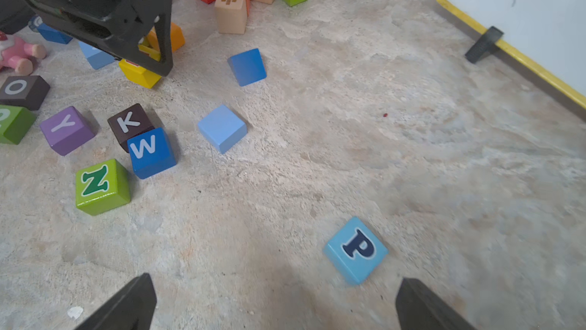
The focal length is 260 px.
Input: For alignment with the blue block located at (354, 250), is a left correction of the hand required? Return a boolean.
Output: false
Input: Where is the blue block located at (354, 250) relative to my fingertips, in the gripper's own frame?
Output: right by 51 mm, down by 43 mm and forward by 57 mm
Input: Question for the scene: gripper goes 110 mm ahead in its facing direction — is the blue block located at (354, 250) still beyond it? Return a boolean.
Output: false
